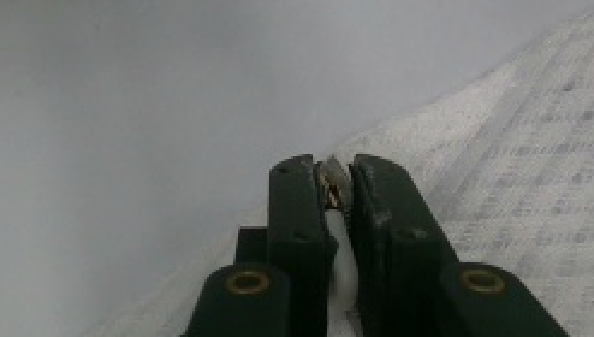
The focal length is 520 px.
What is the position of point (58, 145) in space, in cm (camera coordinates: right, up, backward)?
(-6.5, 0.6, -14.3)

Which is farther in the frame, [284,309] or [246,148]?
[246,148]

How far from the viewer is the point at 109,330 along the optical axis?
12.0cm

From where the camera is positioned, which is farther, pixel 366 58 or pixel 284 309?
pixel 366 58

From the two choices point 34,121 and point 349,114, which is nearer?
point 349,114

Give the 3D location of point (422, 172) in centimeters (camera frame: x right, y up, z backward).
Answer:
(2.7, -0.1, -11.4)

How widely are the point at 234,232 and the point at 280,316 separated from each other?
0.194ft

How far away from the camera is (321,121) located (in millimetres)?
125

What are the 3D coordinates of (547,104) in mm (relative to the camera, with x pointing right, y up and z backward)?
(54, 14, -111)

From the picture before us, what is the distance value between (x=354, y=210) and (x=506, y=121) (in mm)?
45

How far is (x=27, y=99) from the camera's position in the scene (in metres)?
0.152

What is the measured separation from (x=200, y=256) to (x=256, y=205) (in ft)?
0.057

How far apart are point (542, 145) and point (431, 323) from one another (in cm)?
5.5

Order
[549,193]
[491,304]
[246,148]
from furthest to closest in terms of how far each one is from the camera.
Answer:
[246,148] > [549,193] > [491,304]

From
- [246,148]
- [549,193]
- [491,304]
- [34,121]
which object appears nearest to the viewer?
[491,304]

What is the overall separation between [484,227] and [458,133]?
0.072 feet

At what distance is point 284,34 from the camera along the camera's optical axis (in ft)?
0.446

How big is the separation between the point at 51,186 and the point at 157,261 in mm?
40

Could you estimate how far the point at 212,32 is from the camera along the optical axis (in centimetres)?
14.2

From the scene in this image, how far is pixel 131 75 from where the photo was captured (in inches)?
5.69

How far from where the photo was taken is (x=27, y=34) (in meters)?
0.161

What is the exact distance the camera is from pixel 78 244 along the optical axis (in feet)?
0.429

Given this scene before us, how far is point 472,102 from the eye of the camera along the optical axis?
0.117 meters
